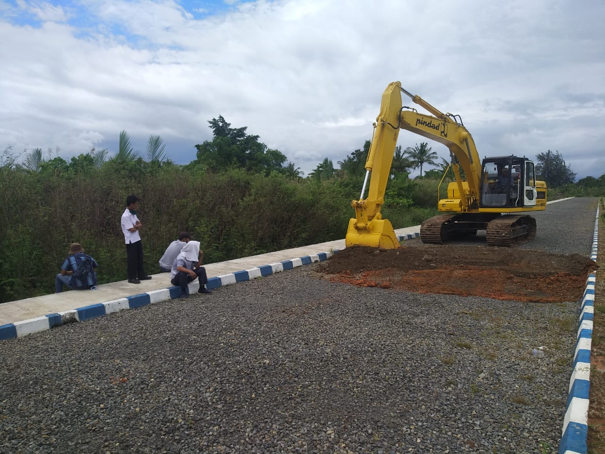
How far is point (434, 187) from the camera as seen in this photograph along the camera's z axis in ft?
102

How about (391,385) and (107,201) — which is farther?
(107,201)

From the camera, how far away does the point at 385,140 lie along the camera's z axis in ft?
34.6

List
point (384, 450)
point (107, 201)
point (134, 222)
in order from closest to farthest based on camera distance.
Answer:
point (384, 450) < point (134, 222) < point (107, 201)

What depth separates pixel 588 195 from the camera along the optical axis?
61.2 meters

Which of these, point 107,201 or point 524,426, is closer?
point 524,426

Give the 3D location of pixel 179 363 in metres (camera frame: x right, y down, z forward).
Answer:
(-1.22, 1.36, 4.36)

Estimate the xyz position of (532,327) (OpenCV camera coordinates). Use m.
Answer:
(2.89, 1.27, 5.54)

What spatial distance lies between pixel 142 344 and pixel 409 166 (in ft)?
138

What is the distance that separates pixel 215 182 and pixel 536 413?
38.4 feet

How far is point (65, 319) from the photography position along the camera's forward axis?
589 centimetres

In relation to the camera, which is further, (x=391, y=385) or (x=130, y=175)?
(x=130, y=175)

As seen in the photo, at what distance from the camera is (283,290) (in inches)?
304

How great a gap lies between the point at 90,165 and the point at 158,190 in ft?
11.5

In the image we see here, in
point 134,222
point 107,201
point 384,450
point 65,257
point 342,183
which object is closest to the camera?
point 384,450

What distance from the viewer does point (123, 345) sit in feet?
16.3

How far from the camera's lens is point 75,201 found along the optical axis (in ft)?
36.8

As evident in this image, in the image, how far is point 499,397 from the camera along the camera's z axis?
370 centimetres

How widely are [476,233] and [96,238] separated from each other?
12232 millimetres

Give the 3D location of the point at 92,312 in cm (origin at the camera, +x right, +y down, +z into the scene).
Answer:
(-296, 121, 621)

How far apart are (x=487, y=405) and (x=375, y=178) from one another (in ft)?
24.5

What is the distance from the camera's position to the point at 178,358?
14.8 feet

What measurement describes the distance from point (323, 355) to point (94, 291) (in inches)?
179
